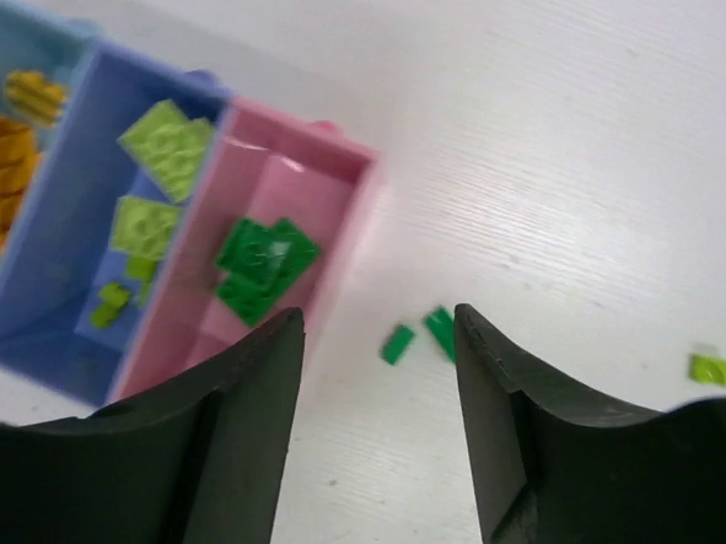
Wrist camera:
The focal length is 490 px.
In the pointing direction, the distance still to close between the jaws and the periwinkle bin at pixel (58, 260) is 86 millimetres.
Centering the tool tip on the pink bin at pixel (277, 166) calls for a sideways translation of 67 millimetres to the left.
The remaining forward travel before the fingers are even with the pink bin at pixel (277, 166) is 151 millimetres.
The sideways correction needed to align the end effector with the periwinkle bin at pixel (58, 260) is 180 millimetres to the left.
